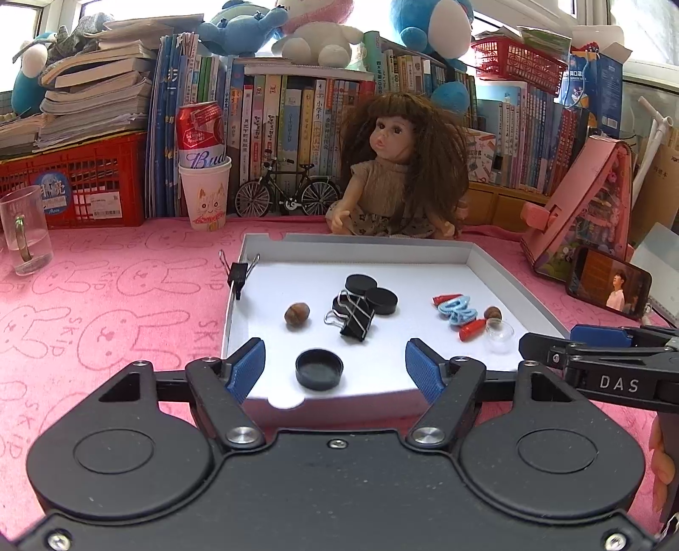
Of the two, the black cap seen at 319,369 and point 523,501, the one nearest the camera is point 523,501.
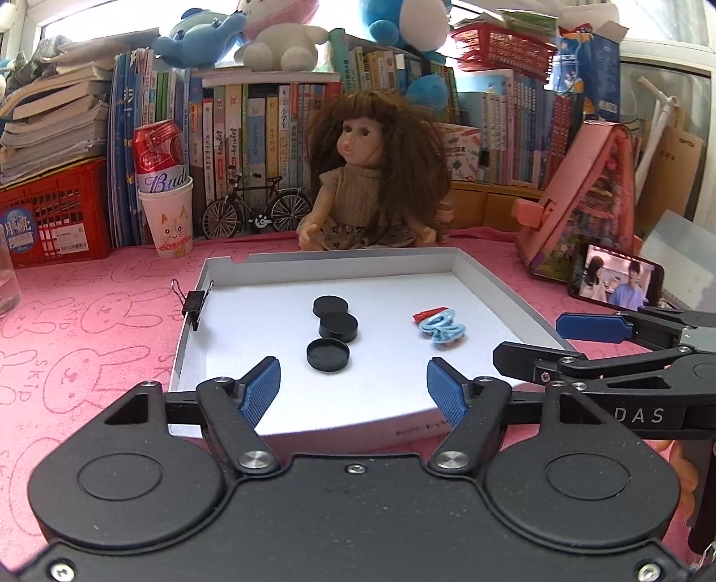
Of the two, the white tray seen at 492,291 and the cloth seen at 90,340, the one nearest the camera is the cloth.
